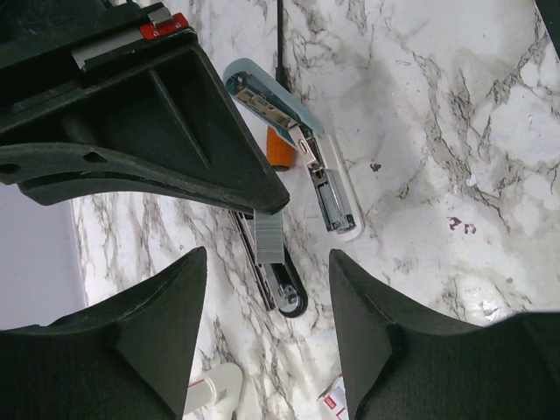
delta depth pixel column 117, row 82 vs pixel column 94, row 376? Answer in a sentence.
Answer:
From the camera, pixel column 117, row 82 is more distant than pixel column 94, row 376 by 79 mm.
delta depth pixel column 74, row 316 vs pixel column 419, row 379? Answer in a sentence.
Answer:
From the camera, pixel column 74, row 316 is more distant than pixel column 419, row 379 by 23 mm.
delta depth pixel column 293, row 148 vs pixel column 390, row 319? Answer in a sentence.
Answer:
From the camera, pixel column 293, row 148 is more distant than pixel column 390, row 319 by 266 mm.
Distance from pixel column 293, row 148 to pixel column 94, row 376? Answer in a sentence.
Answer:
The 3D distance between pixel column 94, row 376 and pixel column 293, row 148 comes to 299 mm.
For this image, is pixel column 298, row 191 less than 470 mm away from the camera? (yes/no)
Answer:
Yes.
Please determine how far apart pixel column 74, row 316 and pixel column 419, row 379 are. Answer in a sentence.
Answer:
The estimated distance from pixel column 419, row 379 to pixel column 74, row 316 is 76 mm.
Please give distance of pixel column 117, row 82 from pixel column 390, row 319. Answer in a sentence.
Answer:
Pixel column 117, row 82 and pixel column 390, row 319 sit about 136 mm from each other.
